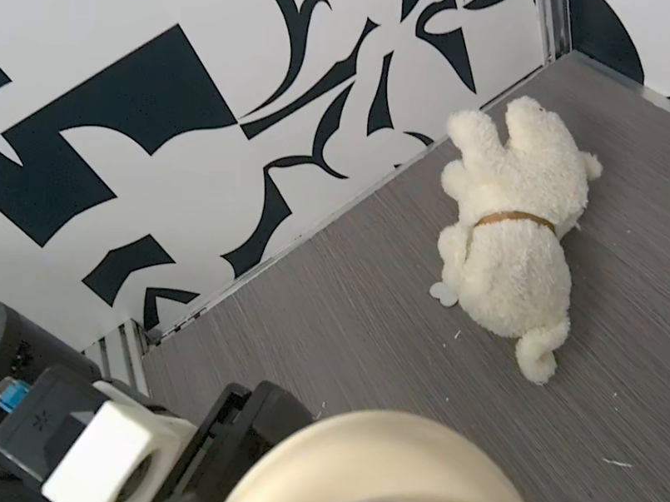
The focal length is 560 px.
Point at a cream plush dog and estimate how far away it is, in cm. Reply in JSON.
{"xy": [518, 183], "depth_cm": 56.5}
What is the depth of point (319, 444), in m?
0.088
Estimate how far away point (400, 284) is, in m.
0.665
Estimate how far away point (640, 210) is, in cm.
62.2
